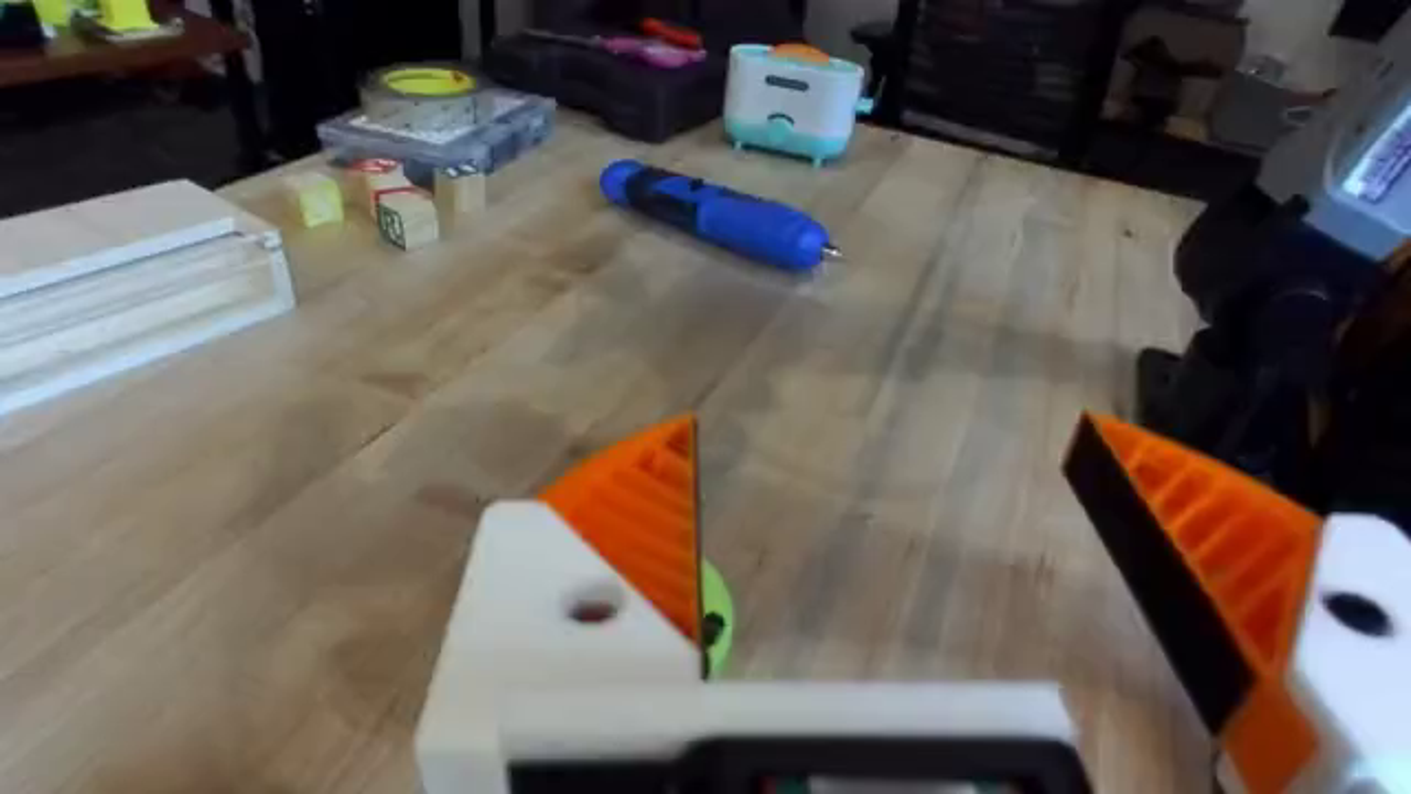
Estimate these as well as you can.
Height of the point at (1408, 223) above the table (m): 0.168
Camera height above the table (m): 0.281
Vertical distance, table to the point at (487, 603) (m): 0.177
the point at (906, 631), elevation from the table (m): 0.000
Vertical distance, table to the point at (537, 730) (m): 0.185
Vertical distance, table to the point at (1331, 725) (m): 0.218
